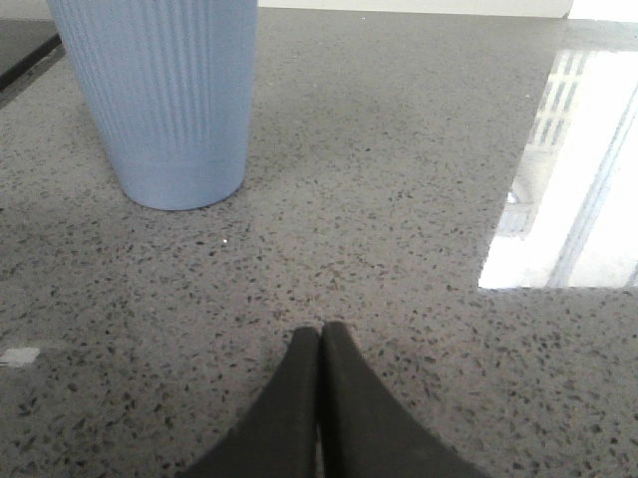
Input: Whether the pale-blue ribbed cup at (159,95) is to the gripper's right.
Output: No.
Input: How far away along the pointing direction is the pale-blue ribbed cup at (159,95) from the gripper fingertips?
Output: 3.2 in.
